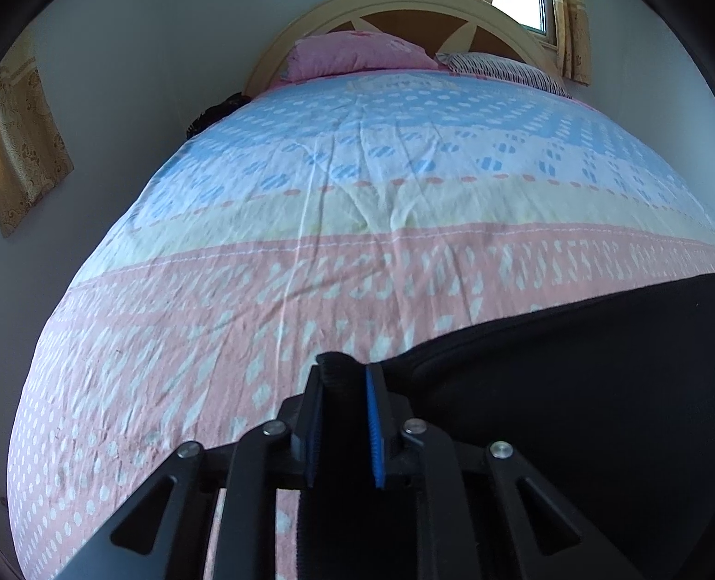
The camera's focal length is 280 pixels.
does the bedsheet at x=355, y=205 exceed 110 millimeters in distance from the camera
yes
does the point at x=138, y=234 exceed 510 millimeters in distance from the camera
no
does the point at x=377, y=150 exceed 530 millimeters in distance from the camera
no
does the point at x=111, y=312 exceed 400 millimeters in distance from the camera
no
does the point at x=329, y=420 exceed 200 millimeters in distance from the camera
no
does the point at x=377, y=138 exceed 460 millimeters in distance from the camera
no
